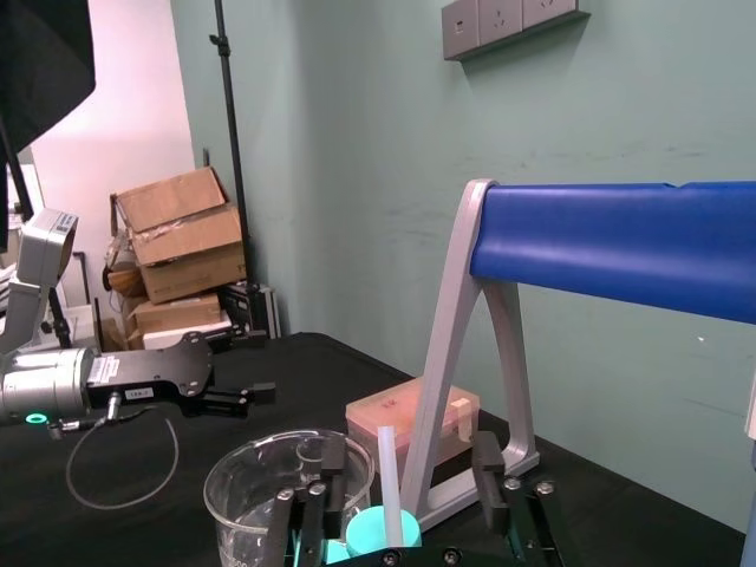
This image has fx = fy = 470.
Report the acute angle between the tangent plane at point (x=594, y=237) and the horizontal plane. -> 75°
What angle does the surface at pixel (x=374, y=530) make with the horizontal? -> 3°
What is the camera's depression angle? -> 12°
